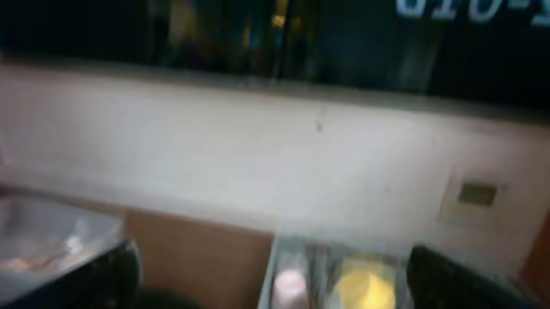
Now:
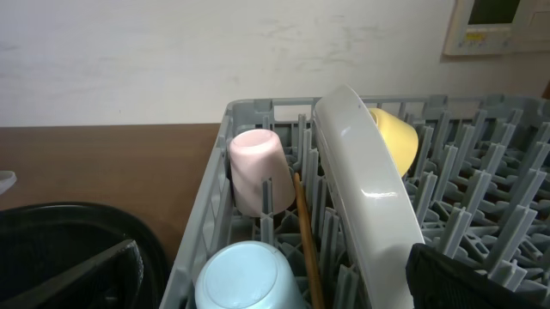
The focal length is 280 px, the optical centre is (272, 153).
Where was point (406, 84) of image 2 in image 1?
[408, 231]
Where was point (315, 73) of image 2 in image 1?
[339, 209]
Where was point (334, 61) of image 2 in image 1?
[354, 204]
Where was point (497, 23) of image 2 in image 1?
[479, 205]
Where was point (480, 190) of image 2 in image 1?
out of view
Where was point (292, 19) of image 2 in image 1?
[328, 172]
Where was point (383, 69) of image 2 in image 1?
[391, 217]
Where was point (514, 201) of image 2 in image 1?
out of view
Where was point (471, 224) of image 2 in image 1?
out of view
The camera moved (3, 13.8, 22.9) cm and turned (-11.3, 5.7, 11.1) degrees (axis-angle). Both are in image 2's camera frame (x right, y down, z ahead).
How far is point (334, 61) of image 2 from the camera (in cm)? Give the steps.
Same point in image 1: (354, 204)
Lens distortion: small
Corrected for the turn = (354, 204) rotated by (11.3, -5.7, -11.1) degrees = (327, 135)
Shift in y = 135 − 61 = 74 px
Pixels from centre = 135 − 153 = -18 px
Depth = (focal length × move down − pixels from centre × move ahead) ÷ shift = (280 × 13.8 − (-18) × 22.9) ÷ 74 = (3864 − (-412.2)) ÷ 74 = 4276.2 ÷ 74 = 57.8 cm
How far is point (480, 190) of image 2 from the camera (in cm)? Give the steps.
Same point in image 1: out of view, so can't triangulate
Estimated depth ≈ 29.9 cm
